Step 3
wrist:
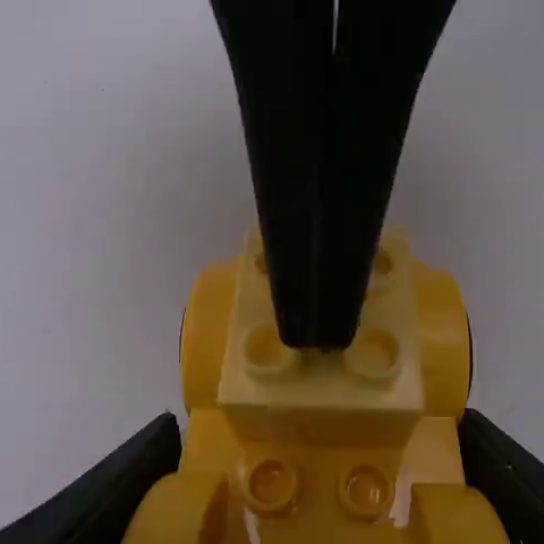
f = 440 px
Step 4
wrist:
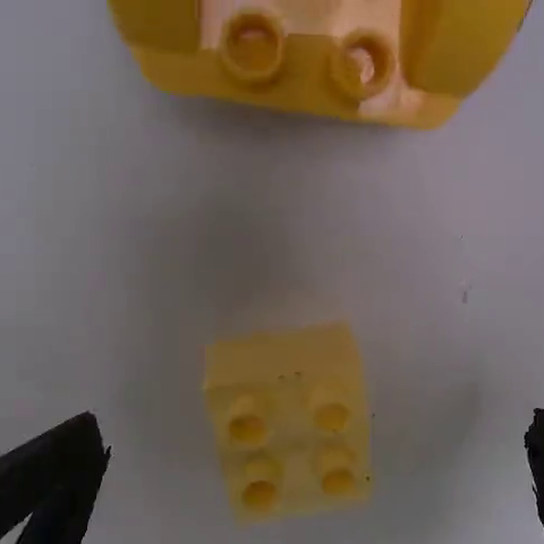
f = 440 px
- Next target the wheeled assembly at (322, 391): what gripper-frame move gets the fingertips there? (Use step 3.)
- 0.0 inches to the right, 1.1 inches up, 0.7 inches back
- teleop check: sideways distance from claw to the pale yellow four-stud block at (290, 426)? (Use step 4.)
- 0.2 inches to the left
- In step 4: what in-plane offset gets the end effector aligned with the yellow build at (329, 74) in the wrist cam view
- 0.1 inches to the right, 2.8 inches up
